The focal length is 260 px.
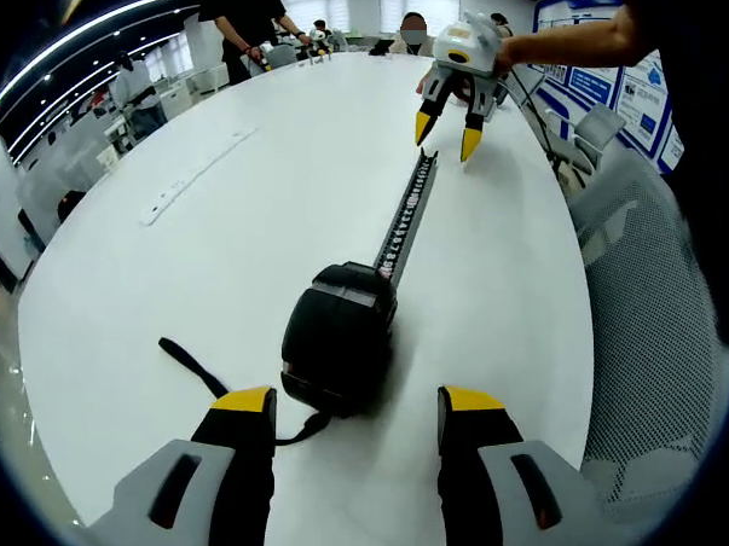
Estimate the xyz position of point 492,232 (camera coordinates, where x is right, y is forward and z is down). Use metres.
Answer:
(0.144, 0.261, -0.046)

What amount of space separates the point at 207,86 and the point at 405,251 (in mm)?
5532

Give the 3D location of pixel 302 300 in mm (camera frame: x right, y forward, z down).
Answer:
(-28, 114, 12)

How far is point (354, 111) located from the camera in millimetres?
476

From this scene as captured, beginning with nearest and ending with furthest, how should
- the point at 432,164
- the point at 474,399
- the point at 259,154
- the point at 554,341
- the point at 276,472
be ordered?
the point at 474,399, the point at 276,472, the point at 554,341, the point at 432,164, the point at 259,154

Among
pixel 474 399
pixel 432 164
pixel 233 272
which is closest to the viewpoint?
pixel 474 399

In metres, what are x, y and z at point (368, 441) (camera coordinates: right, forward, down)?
(0.002, 0.151, 0.118)

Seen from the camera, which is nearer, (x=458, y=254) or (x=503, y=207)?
(x=458, y=254)

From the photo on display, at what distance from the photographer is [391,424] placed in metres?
0.158

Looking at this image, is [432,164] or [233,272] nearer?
[233,272]

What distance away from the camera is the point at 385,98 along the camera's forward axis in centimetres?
54.1

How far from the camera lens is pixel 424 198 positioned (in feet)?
0.927

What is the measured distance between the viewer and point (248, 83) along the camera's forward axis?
83.6 cm

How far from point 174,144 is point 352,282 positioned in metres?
0.705

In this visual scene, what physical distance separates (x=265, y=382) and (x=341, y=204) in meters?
0.204

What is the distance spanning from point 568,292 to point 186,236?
458 millimetres

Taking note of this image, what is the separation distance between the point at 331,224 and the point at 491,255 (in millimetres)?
172

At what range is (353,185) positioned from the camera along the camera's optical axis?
30.8 cm

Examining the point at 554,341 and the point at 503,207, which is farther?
the point at 503,207

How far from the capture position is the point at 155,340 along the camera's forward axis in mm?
188

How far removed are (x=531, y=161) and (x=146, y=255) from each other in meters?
0.645

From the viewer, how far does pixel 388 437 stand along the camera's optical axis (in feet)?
0.501

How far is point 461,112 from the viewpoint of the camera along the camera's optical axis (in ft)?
1.629
